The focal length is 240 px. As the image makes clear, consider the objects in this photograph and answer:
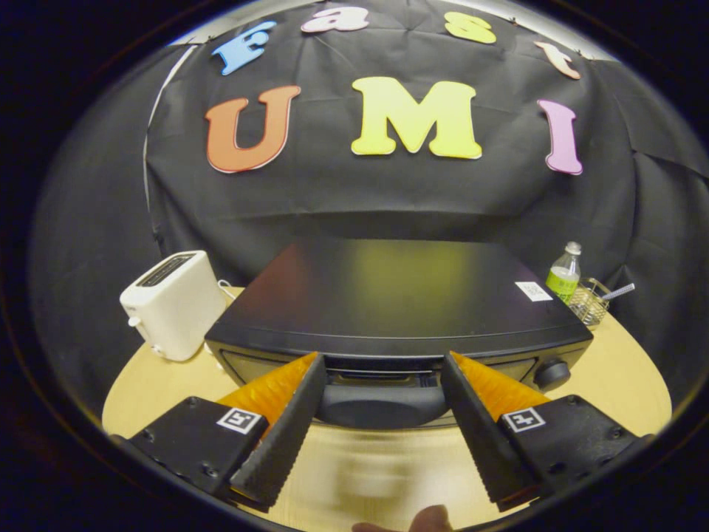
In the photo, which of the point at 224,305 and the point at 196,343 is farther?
the point at 224,305

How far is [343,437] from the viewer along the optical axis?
22.6 centimetres

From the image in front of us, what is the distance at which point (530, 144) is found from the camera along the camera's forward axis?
0.468 metres

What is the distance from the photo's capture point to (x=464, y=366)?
11.3 cm

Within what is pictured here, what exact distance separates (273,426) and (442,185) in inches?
24.40

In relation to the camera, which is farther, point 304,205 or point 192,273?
point 304,205

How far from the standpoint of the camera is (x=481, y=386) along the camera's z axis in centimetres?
9.0

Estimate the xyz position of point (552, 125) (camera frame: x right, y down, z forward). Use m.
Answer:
(0.576, -0.518, 0.420)

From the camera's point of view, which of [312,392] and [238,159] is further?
[238,159]

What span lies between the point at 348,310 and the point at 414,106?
62.7 centimetres

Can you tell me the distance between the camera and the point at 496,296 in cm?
18.6

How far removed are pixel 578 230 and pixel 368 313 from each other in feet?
2.665

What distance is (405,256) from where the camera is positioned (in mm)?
275

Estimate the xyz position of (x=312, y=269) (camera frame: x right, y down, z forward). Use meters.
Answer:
(-0.046, 0.004, 0.256)

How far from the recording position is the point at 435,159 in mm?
533

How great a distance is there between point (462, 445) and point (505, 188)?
2.153 ft

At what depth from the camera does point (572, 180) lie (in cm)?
47.5

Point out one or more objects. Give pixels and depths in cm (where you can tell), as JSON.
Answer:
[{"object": "white pop-up toaster", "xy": [173, 303]}, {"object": "green-labelled bottle", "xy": [563, 273], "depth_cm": 28.9}, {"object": "round wooden table", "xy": [150, 384]}, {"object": "small wire basket", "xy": [589, 301]}, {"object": "control knob", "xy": [551, 373], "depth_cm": 12.9}, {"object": "black toaster oven", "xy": [394, 295], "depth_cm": 20.0}]
